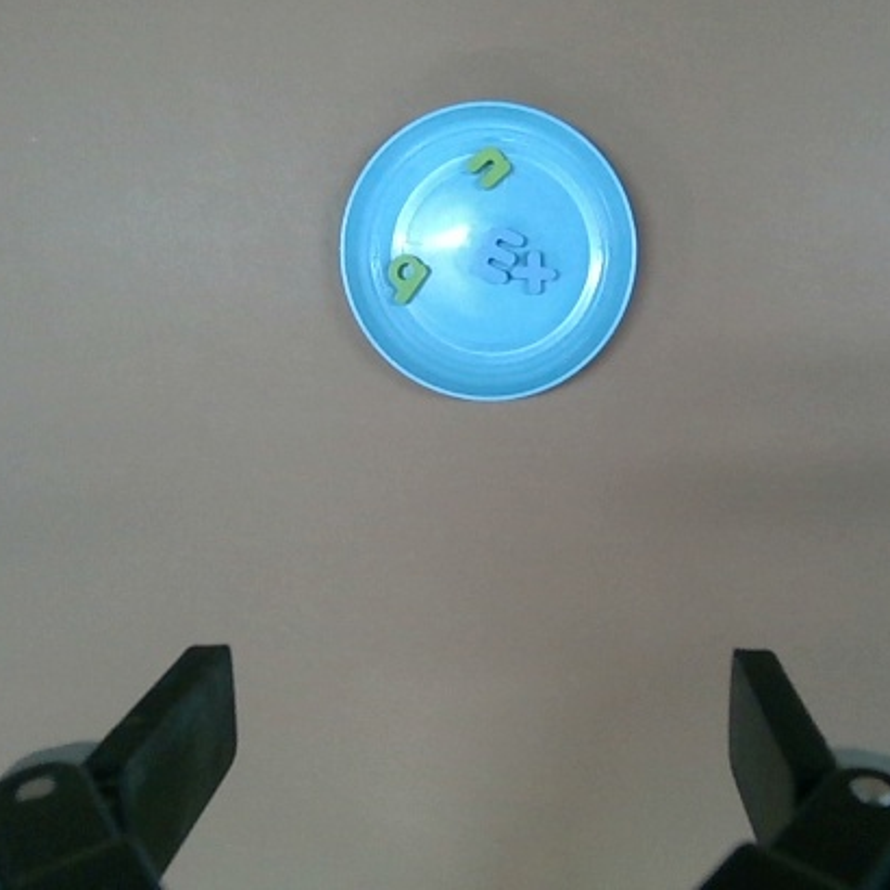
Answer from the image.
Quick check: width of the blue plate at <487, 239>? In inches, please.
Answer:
Probably around 7.8 inches.
